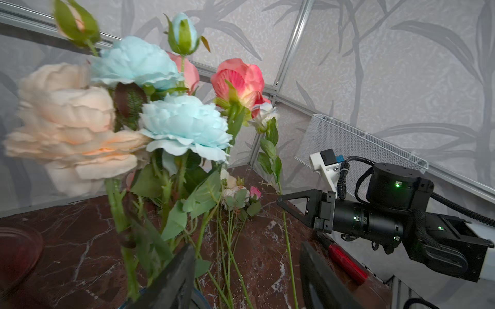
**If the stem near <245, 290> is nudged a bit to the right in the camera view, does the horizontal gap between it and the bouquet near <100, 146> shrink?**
No.

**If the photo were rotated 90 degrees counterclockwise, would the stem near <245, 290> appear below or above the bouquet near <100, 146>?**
Above.

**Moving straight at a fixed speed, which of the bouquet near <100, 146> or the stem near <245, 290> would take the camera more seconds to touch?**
The stem.

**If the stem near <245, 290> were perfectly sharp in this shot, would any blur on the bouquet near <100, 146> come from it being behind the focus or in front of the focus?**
In front of the focus.

